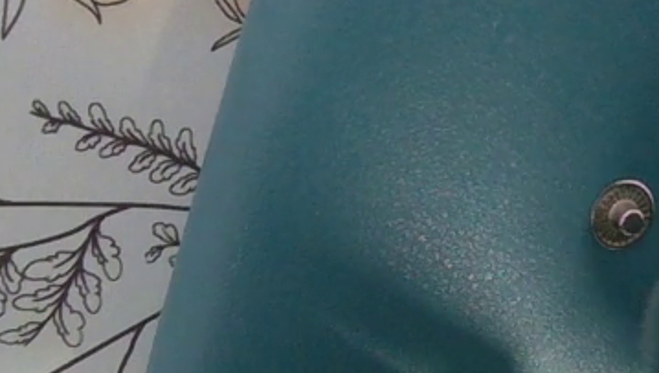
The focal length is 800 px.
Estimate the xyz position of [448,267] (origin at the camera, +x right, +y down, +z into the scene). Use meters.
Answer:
(0.013, 0.009, 0.088)

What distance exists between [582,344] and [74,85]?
0.065 metres

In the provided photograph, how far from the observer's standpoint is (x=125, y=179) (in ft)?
0.313

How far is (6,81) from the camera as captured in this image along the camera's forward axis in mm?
90

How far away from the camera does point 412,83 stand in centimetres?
8.3

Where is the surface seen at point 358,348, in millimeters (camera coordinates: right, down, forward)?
(4, 18, 89)

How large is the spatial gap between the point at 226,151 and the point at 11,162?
0.024m

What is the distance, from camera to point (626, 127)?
8.7 cm

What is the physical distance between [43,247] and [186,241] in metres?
0.017

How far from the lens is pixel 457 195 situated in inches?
3.40

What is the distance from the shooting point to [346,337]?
88 mm

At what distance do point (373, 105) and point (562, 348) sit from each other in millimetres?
38

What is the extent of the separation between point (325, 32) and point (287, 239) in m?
0.022

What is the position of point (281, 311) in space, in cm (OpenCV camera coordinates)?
(-0.5, 1.3, 8.7)

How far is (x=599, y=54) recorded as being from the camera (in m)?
0.085

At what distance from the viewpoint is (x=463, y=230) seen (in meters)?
0.087

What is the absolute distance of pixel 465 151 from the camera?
8.5 centimetres

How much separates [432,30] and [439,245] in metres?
0.023
